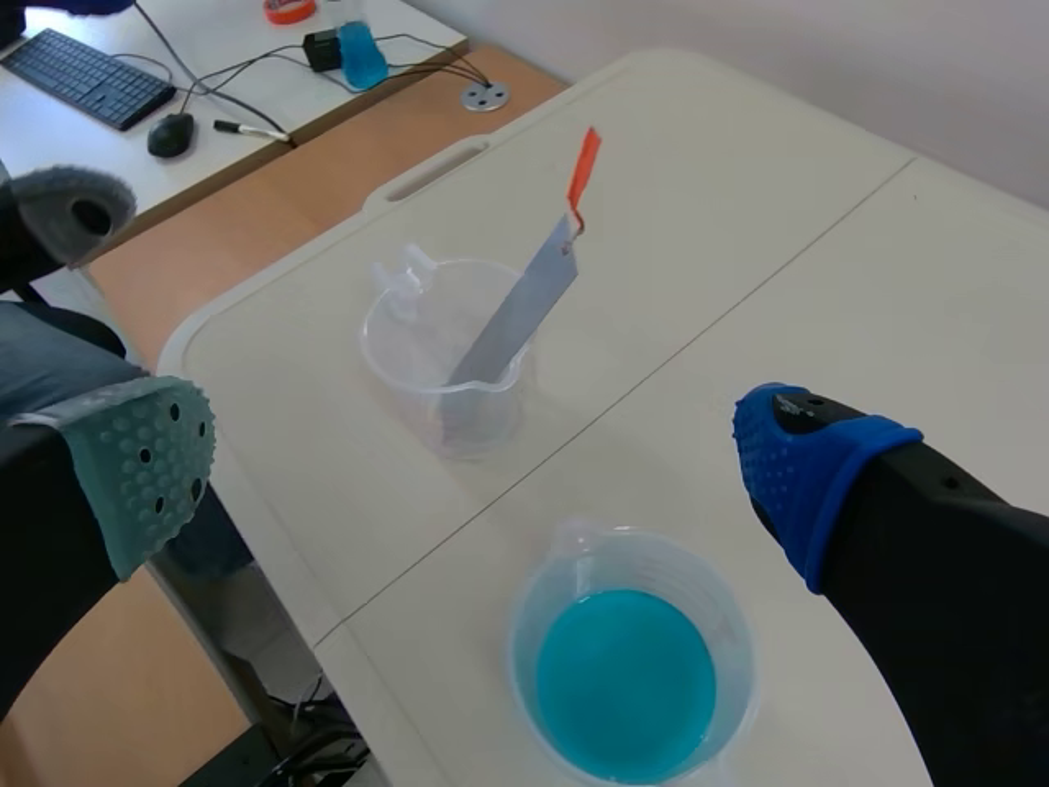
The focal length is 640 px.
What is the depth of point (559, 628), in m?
0.300
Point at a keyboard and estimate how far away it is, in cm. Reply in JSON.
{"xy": [95, 82], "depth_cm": 107.4}
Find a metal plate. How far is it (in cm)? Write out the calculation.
Position in the image: (479, 99)
Endpoints: (461, 96), (508, 96)
Span in pixels = 508 - 461 = 47 px
Physical span ~ 7.4 cm
Distance from the camera = focal length * physical span / span in pixels = 640 * 7.4 / 47 = 100.8 cm
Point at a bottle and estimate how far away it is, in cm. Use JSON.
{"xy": [366, 69], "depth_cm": 99.1}
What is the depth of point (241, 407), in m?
0.423
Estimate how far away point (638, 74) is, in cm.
58.8
